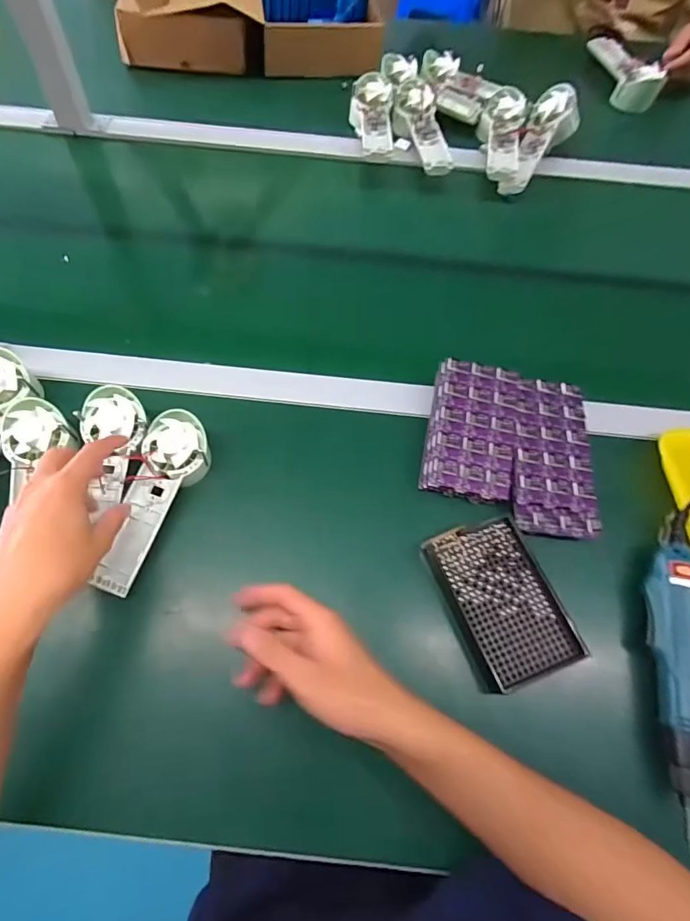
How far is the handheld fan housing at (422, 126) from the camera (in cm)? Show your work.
Opposite edges: (407, 78), (434, 176)
True span: about 15.2 cm
Apparent span = sqrt((434 - 407)^2 + (176 - 78)^2) = 102 px
Focal length: about 450 px
Depth = focal length * true span / apparent span = 450 * 15.2 / 102 = 67.1 cm
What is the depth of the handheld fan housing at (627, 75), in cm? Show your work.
Opposite edges: (586, 43), (664, 87)
True span: about 15.4 cm
Apparent span = sqrt((664 - 586)^2 + (87 - 43)^2) = 90 px
Depth = focal length * true span / apparent span = 450 * 15.4 / 90 = 77.0 cm
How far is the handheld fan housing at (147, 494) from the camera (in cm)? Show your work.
Opposite edges: (191, 412), (123, 598)
True span: about 18.8 cm
Apparent span = sqrt((191 - 123)^2 + (598 - 412)^2) = 198 px
Depth = focal length * true span / apparent span = 450 * 18.8 / 198 = 42.7 cm
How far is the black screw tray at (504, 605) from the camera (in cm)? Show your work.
Opposite edges: (461, 526), (530, 683)
True span: about 16.0 cm
Apparent span = sqrt((530 - 461)^2 + (683 - 526)^2) = 171 px
Depth = focal length * true span / apparent span = 450 * 16.0 / 171 = 42.1 cm
